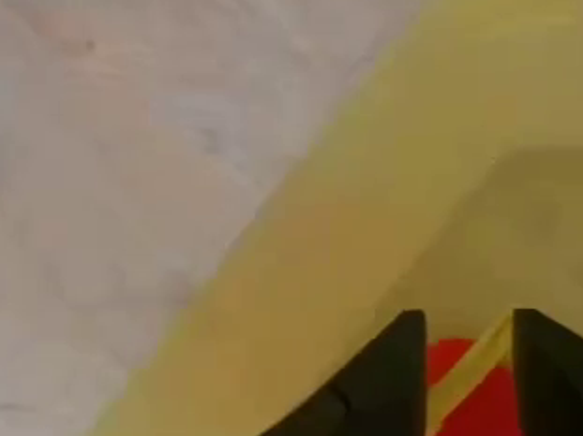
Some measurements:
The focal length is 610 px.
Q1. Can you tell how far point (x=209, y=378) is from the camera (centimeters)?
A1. 16.9 cm

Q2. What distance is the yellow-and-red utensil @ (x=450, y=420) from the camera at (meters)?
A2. 0.126 m

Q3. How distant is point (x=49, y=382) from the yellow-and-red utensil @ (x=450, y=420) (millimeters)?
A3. 119 mm

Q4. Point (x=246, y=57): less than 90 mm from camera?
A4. No

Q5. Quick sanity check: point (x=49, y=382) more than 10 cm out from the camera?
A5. Yes

